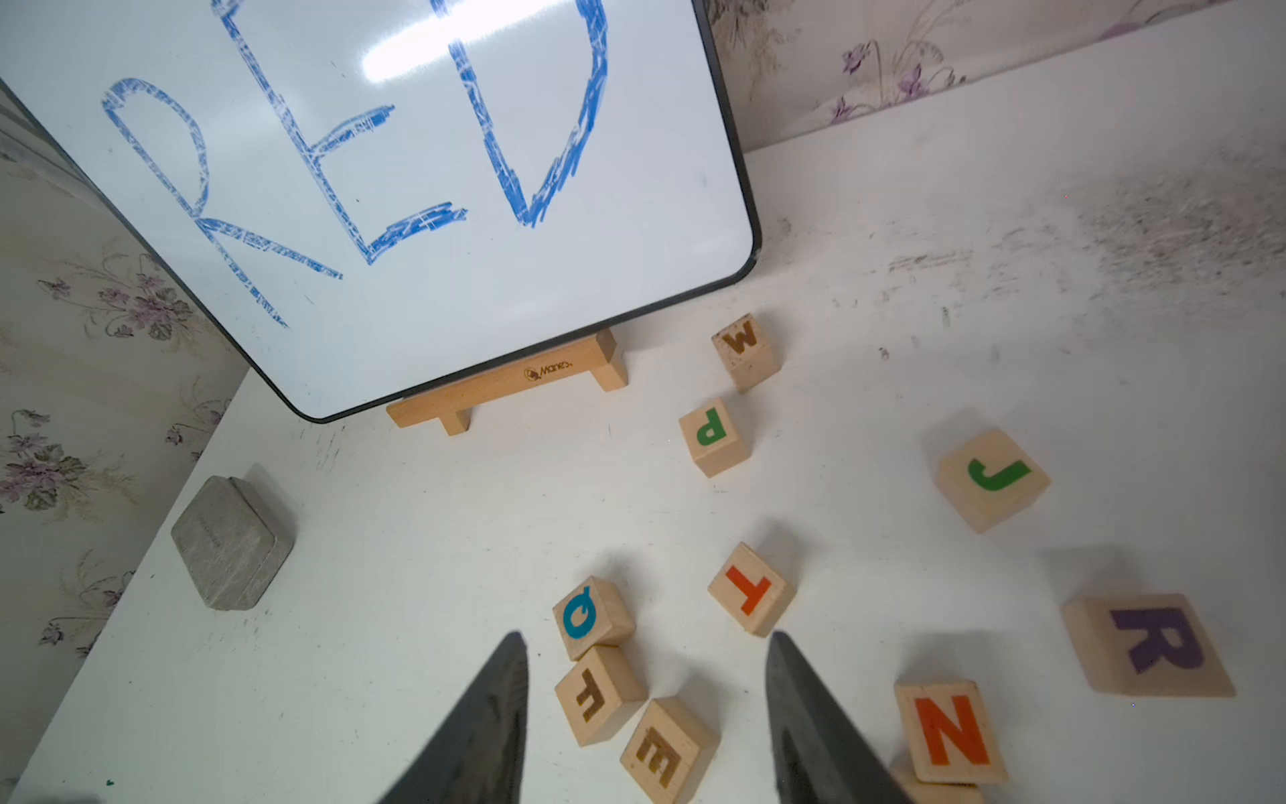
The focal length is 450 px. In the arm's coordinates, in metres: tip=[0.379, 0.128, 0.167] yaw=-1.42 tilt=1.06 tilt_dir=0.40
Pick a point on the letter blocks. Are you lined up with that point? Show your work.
Letter blocks: at (752, 590)
Where the gripper would land, going straight down: (781, 680)
Gap right in the image ≈ -0.003 m
Gap up in the image ≈ 0.034 m
Image right, in the arm's axes = (cos(yaw), sin(yaw)) = (cos(-1.42), sin(-1.42)) = (0.150, -0.989)
Image up, in the arm's axes = (-sin(yaw), cos(yaw)) = (0.989, 0.150)
Move = gap right × image right + gap up × image up = -0.003 × (0.150, -0.989) + 0.034 × (0.989, 0.150) = (0.033, 0.008) m
Target = tip + move = (0.379, 0.128) + (0.033, 0.008) = (0.412, 0.136) m
Length of the move = √(0.033² + 0.008²) = 0.034 m
Lined up (within 0.02 m)? 0.034 ≥ 0.02, so no
